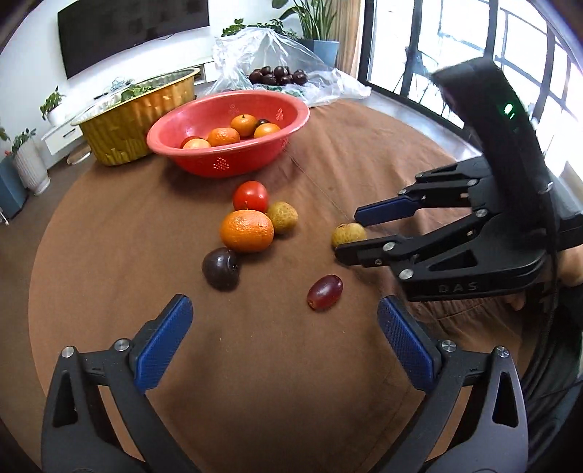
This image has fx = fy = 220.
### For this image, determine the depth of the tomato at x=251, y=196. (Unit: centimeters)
18.5 cm or so.

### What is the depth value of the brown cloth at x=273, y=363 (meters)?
The depth is 0.125 m.

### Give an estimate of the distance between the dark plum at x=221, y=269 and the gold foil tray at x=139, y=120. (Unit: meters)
It comes to 0.247 m.

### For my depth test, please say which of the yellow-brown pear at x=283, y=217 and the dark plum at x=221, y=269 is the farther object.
The yellow-brown pear.

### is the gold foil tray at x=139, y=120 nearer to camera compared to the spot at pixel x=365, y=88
yes

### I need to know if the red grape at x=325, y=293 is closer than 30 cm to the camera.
yes

